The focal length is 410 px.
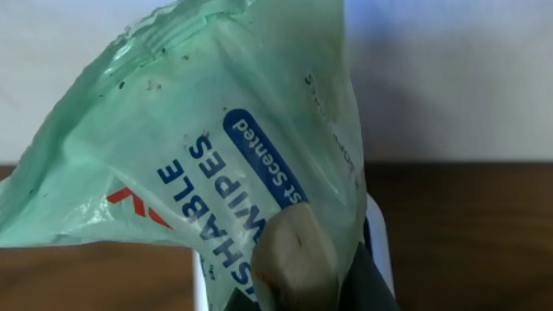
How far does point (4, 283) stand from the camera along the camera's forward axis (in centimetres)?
29.3

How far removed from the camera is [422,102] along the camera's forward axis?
0.223 metres

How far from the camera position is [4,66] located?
0.218 meters

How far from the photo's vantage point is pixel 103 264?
0.289 m

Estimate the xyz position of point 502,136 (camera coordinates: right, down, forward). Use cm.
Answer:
(14.1, -1.2, 24.8)

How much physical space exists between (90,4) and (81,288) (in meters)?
0.191

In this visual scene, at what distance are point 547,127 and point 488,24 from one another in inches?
4.08

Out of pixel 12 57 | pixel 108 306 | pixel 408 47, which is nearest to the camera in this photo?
pixel 408 47

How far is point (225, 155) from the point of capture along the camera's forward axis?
80 millimetres

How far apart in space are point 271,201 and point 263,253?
11mm

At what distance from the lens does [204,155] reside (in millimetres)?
80

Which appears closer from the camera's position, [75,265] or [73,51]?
[73,51]

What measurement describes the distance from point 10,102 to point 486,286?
0.303 metres

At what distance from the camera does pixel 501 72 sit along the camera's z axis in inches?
7.80

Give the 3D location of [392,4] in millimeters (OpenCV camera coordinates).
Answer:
(49, -63, 166)

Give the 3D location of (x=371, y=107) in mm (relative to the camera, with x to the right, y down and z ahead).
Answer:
(54, -27, 229)

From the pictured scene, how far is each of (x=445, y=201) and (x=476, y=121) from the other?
0.214ft

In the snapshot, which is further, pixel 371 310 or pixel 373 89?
pixel 373 89

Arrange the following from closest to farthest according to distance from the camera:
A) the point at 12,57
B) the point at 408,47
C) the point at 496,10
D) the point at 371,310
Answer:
the point at 371,310 → the point at 496,10 → the point at 408,47 → the point at 12,57

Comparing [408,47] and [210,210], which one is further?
[408,47]

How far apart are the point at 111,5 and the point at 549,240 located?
0.283 metres

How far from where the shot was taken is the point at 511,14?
166mm

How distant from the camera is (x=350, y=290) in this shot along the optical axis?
0.239ft
